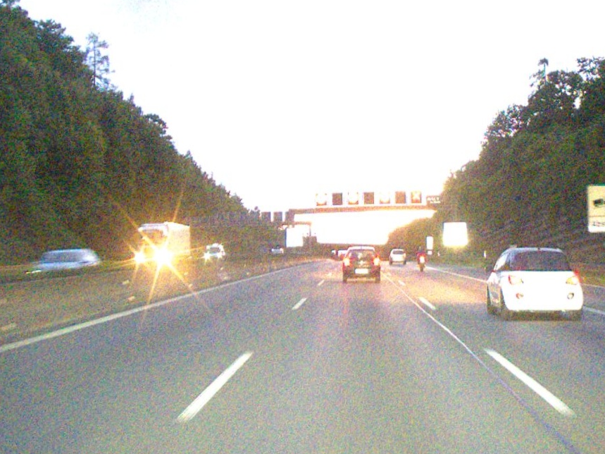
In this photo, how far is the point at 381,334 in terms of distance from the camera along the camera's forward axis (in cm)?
1924

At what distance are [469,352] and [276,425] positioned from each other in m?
6.93

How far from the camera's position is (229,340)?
1828 cm

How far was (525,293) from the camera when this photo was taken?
21971 millimetres

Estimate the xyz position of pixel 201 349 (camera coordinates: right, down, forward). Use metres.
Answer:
(-1.47, 1.71, 16.84)

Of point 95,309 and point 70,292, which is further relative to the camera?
point 95,309

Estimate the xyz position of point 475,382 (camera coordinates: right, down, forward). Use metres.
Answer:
(1.91, 1.63, 12.39)

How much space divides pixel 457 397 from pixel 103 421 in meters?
3.48

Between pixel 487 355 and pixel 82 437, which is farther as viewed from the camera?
pixel 487 355

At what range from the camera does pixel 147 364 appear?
14.7 meters

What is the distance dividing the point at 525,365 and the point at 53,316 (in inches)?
433

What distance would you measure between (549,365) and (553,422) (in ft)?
15.7

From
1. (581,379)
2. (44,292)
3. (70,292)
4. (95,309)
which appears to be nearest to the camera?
(581,379)

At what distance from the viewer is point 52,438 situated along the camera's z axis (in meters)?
9.16

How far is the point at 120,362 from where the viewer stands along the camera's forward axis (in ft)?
49.2

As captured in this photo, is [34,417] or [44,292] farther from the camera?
[44,292]

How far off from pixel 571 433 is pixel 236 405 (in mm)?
3342

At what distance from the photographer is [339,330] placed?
2022 cm

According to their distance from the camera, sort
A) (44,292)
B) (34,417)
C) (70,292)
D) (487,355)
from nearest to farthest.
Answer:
1. (34,417)
2. (487,355)
3. (44,292)
4. (70,292)

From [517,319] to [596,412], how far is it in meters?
12.2

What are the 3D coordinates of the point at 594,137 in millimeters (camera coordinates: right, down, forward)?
(18903, -5488, 72588)

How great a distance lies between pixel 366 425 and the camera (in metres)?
9.69

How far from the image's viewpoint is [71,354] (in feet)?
53.6
